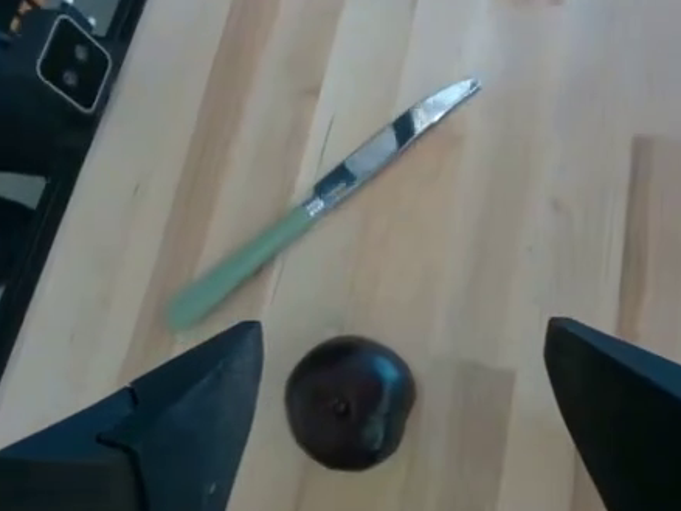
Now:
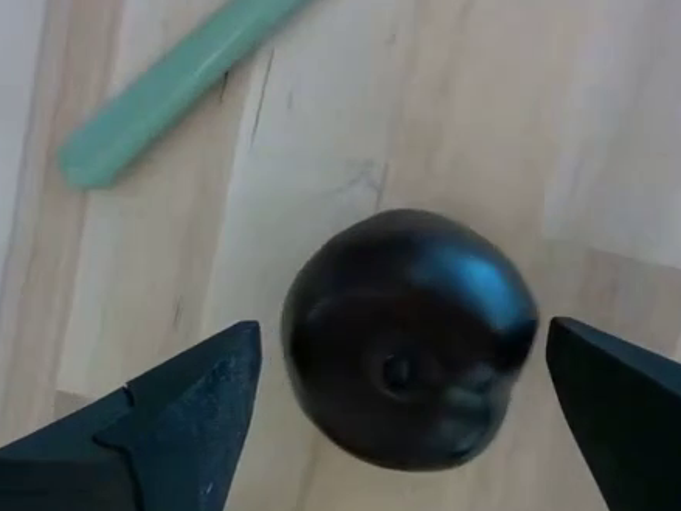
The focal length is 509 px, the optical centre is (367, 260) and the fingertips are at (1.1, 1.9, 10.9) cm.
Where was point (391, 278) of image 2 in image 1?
[336, 364]
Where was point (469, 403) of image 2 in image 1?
[378, 424]
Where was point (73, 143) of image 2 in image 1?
[169, 306]
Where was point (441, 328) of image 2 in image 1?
[364, 383]
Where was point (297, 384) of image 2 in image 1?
[290, 423]
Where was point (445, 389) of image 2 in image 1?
[365, 417]
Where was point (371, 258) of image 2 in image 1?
[327, 356]
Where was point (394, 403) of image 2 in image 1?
[338, 423]
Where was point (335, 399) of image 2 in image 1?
[308, 427]
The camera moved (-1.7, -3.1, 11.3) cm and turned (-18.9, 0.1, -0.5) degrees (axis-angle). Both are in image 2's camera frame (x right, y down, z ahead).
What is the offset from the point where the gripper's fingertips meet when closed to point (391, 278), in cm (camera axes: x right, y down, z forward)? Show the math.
In image 1: (336, 364)
Lens distortion: small
Without the rotation = (336, 364) rotated by (18.9, -0.1, 0.5) degrees = (335, 194)
Disparity in y = 194 − 278 = -84 px
Pixels from centre = 194 − 260 = -66 px
Depth = (focal length × move down − pixels from centre × move ahead) / disparity = (509 × (-3.1) − (-66) × 11.3) / (-84) = (-1577.9 − (-745.8)) / (-84) = -832.1 / (-84) = 9.9 cm
Right of the camera = (x − centre x) × depth / focal length = (391 − 367) × 9.9 / 509 = 0.5 cm
Down from the camera = (y − centre y) × depth / focal length = (278 − 260) × 9.9 / 509 = 0.4 cm
From the fingertips = (right, down, depth) − fingertips = (0.5, 0.4, 9.9) − (1.1, 1.9, 10.9) = (-0.6, -1.5, -1.0) cm
Is that point where the fingertips would close? maybe
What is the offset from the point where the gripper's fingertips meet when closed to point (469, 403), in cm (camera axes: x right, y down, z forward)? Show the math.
In image 1: (378, 424)
Lens distortion: small
Without the rotation = (378, 424) rotated by (18.9, -0.1, 0.5) degrees = (376, 251)
Disparity in y = 251 − 403 = -152 px
Pixels from centre = 251 − 260 = -9 px
Depth = (focal length × move down − pixels from centre × move ahead) / disparity = (509 × (-3.1) − (-9) × 11.3) / (-152) = (-1577.9 − (-101.7)) / (-152) = -1476.2 / (-152) = 9.7 cm
Right of the camera = (x − centre x) × depth / focal length = (469 − 367) × 9.7 / 509 = 1.9 cm
Down from the camera = (y − centre y) × depth / focal length = (403 − 260) × 9.7 / 509 = 2.7 cm
From the fingertips = (right, down, depth) − fingertips = (1.9, 2.7, 9.7) − (1.1, 1.9, 10.9) = (0.8, 0.8, -1.2) cm
Is that point where the fingertips would close? yes
